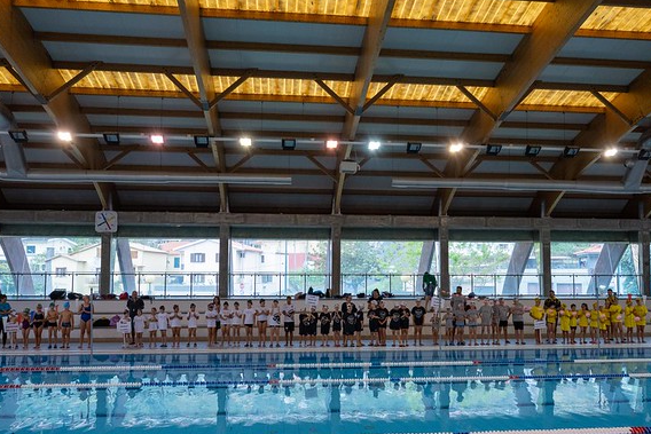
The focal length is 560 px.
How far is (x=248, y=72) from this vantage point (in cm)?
1226

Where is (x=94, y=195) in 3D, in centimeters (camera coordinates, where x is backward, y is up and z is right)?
(-1789, 65, -703)

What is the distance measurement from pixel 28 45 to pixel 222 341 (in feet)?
23.7

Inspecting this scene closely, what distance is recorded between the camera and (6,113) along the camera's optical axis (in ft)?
41.1

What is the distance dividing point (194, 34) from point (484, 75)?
20.7 feet

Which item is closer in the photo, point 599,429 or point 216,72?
point 599,429

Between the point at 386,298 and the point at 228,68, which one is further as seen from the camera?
the point at 386,298

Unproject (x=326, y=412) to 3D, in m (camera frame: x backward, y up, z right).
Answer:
(-6.78, -2.39, 0.01)

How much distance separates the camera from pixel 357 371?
32.1 feet

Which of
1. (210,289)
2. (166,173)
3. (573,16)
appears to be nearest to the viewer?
(573,16)

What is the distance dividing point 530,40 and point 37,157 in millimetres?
13270

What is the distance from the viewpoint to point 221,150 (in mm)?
15358

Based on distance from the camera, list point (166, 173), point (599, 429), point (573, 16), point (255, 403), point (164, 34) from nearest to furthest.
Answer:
1. point (599, 429)
2. point (255, 403)
3. point (573, 16)
4. point (164, 34)
5. point (166, 173)

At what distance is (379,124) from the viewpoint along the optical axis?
587 inches

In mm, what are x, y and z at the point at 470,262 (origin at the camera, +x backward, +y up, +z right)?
(-21765, -1816, 5750)

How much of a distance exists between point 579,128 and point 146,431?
44.3ft

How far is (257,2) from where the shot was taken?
10468 mm

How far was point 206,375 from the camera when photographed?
9562 mm

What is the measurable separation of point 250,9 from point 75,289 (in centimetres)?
1098

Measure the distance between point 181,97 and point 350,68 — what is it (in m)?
4.29

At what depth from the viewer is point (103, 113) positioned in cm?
1468

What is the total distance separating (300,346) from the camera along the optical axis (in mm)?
12867

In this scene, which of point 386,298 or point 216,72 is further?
point 386,298
